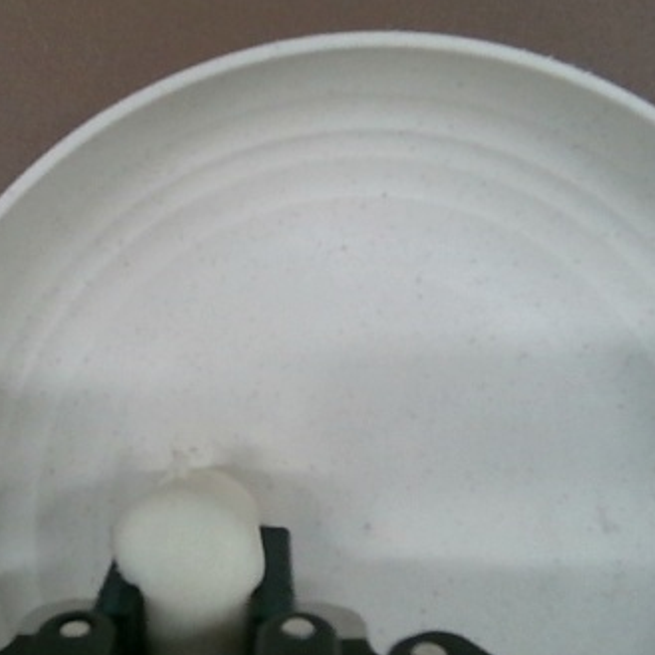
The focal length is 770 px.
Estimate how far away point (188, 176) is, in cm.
15.8
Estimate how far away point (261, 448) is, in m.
0.162
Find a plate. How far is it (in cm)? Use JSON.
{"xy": [446, 343], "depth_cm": 16.2}
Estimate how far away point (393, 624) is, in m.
0.160
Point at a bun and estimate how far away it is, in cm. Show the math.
Pixel: (186, 546)
Edge pixels: (162, 487), (229, 623)
Apparent span = √((229 − 162)² + (623 − 487)²) = 152 px
True span ≈ 2.5 cm
Distance from the camera = focal length × true span / apparent span = 770 × 2.5 / 152 = 12.7 cm
